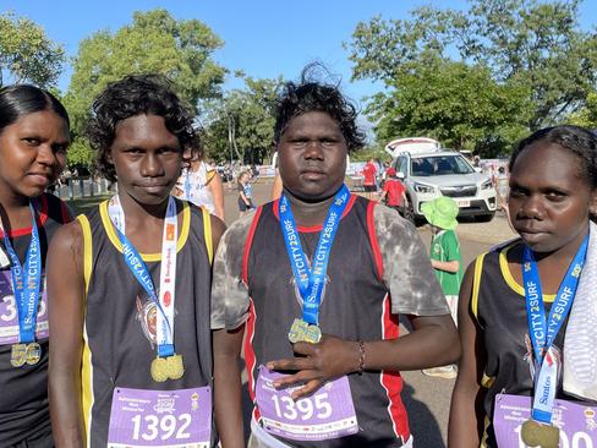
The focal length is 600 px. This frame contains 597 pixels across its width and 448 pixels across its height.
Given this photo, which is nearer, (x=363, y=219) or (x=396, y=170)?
(x=363, y=219)

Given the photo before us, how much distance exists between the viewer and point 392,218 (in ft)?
6.57

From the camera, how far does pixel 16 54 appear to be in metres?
28.3

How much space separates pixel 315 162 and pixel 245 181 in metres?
12.3

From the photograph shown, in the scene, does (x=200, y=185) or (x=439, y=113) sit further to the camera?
(x=439, y=113)

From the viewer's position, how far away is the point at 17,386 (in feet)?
6.82

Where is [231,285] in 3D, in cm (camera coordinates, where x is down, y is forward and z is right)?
(21, 205, -23)

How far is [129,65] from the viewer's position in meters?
44.1

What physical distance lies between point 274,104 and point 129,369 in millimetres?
1095

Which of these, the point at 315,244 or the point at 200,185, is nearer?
the point at 315,244

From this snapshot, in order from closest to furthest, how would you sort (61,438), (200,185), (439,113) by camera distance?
(61,438) → (200,185) → (439,113)

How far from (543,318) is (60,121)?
1.90 meters

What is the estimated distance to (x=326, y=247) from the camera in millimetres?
1985

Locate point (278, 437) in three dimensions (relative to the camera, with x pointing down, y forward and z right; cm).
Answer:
(71, 199, -7)

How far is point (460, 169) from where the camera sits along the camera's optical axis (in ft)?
54.3

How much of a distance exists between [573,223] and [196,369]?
1356 mm

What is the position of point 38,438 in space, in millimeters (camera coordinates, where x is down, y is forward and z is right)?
(785, 2157, -950)

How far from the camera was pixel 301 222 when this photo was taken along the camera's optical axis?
2.08m

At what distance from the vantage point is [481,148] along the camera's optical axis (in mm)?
34967

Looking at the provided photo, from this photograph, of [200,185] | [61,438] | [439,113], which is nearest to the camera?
[61,438]

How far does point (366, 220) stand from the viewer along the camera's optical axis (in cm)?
202

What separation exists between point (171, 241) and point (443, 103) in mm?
24554

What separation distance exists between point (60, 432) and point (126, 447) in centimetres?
22
